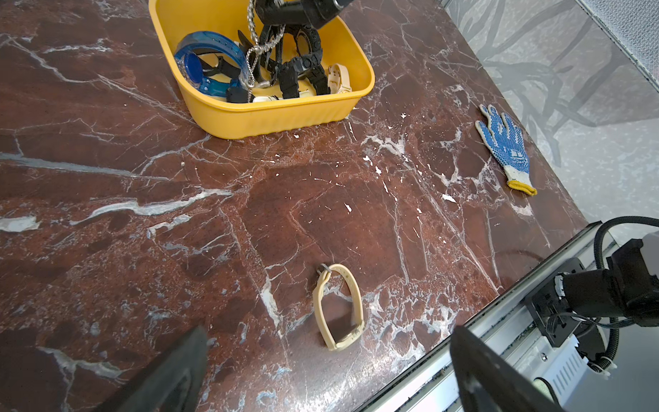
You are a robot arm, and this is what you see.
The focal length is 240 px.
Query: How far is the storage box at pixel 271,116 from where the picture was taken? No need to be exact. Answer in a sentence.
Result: It's roughly 26 centimetres from the lens.
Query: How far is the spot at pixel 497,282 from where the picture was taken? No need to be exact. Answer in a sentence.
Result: It's roughly 36 centimetres from the lens.
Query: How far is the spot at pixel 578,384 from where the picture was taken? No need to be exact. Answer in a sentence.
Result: It's roughly 34 centimetres from the lens.
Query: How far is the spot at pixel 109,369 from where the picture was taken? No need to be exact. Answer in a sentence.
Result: It's roughly 18 centimetres from the lens.
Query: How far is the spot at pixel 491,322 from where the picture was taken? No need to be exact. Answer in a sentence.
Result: It's roughly 33 centimetres from the lens.
